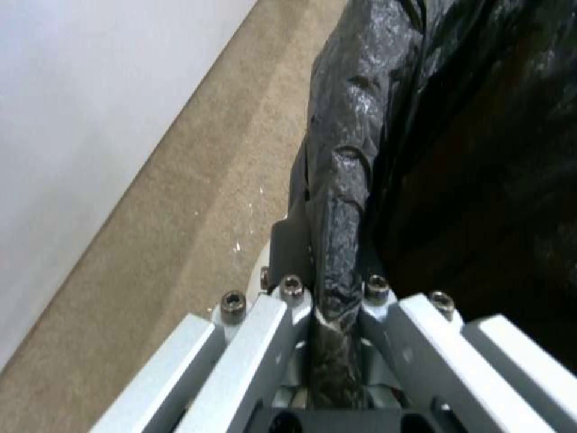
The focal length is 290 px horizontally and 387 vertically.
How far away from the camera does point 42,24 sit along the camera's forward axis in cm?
28.6

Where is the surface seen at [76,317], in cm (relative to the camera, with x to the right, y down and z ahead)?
(-31.0, 11.1, 42.5)

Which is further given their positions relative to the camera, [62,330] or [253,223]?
[253,223]

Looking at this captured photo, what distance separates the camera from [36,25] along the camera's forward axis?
280 millimetres

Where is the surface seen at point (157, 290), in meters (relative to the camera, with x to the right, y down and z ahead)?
(-0.210, 0.090, 0.470)

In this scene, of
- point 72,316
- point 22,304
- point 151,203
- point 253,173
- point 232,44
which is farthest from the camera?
point 232,44

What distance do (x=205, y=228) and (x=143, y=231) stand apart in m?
0.103

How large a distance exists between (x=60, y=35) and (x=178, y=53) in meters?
0.257

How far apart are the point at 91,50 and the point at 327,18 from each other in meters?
0.814

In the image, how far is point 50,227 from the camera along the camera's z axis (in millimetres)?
372

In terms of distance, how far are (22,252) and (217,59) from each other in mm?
542

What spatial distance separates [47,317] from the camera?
0.414 metres

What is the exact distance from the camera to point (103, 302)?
1.452ft

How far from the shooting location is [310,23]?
3.092 ft

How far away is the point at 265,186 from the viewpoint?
61.4 centimetres

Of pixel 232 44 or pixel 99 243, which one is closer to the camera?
pixel 99 243

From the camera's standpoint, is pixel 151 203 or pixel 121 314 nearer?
pixel 121 314

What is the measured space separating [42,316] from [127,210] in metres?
0.166

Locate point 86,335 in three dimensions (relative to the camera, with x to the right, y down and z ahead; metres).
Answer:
(-0.290, 0.129, 0.417)

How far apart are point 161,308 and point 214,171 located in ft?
0.756

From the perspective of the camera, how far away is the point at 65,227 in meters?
0.397

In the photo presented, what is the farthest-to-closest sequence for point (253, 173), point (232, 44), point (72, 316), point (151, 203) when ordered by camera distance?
point (232, 44) > point (253, 173) > point (151, 203) > point (72, 316)

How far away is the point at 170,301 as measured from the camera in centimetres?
46.8
